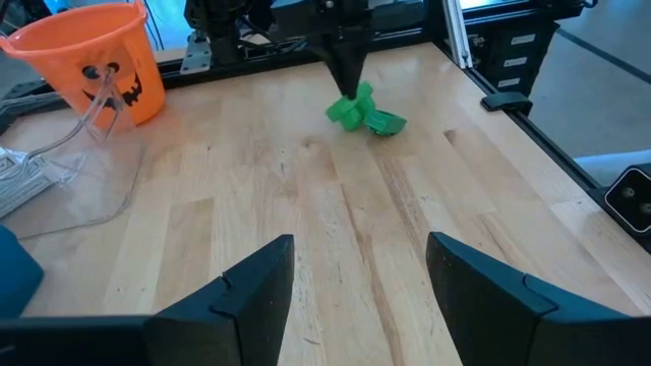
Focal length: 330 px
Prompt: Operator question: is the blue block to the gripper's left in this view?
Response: Yep.

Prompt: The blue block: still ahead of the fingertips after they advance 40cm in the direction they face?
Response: Nope.

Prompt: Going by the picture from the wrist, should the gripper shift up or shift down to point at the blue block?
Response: Down.

